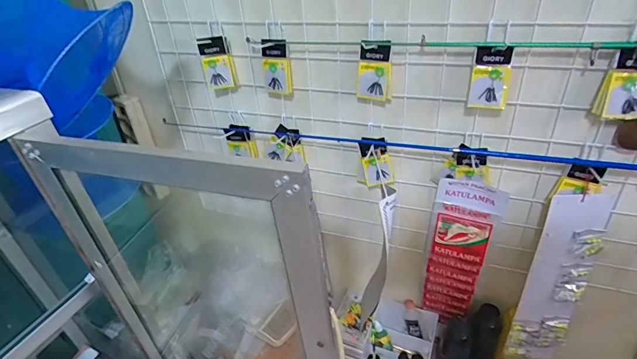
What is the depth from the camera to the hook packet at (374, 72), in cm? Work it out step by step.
Opposite edges: (376, 41), (374, 101)
Physical span across the line of sight ~ 9.6 cm
Apparent span = sqrt((376 - 374)**2 + (101 - 41)**2) = 60 px
Focal length ~ 380 px
Distance from the camera = focal length * physical span / apparent span = 380 * 9.6 / 60 = 60.8 cm
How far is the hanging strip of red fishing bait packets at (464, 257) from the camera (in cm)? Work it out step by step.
Opposite edges: (475, 181), (441, 319)
Physical span across the line of sight ~ 28.2 cm
Apparent span = sqrt((475 - 441)**2 + (319 - 181)**2) = 142 px
Distance from the camera = focal length * physical span / apparent span = 380 * 28.2 / 142 = 75.5 cm
